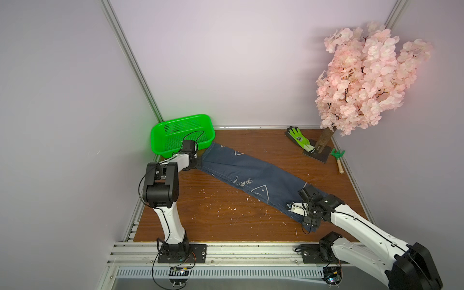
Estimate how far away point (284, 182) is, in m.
0.935
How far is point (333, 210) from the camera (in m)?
0.560
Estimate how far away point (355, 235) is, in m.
0.509
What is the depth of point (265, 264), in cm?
73.0
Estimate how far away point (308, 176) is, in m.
0.991
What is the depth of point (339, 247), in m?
0.609
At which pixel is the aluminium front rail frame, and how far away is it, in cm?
(223, 259), 74.3 cm
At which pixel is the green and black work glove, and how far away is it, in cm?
(304, 143), 111.8 cm
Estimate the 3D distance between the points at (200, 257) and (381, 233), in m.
0.653
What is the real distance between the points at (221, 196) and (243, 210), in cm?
14.0
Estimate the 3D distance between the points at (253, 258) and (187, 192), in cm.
44.6
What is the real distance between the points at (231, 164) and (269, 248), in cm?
46.2
